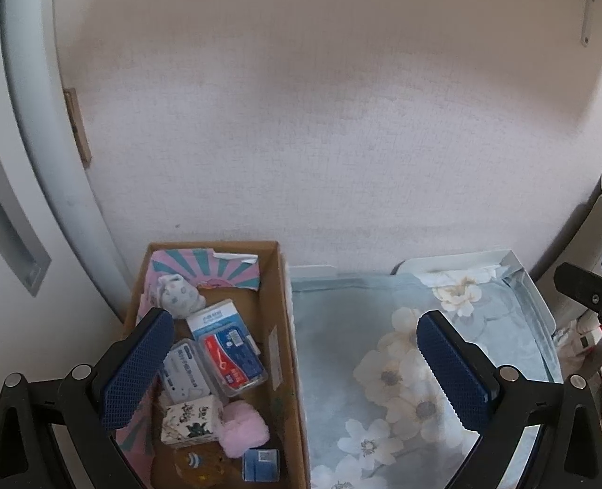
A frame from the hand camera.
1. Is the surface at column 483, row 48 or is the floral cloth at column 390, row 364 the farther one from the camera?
the floral cloth at column 390, row 364
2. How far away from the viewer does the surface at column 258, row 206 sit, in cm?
36.6 centimeters
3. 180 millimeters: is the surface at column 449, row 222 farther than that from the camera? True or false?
true
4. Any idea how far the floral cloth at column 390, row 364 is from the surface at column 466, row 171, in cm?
30.7 centimeters
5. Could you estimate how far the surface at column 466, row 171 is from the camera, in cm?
36.2 centimeters
